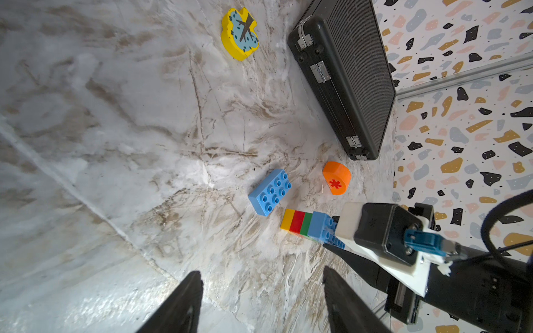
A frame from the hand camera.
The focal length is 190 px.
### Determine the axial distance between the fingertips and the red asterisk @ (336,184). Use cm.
27

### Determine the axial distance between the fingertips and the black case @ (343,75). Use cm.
28

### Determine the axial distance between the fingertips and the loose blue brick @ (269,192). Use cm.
15

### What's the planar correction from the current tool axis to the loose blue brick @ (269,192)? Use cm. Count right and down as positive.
(+1, +5)

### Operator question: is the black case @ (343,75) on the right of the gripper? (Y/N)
Y

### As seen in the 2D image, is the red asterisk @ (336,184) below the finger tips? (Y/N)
N

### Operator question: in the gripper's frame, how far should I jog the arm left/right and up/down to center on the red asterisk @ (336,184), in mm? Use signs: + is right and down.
(+148, +102)

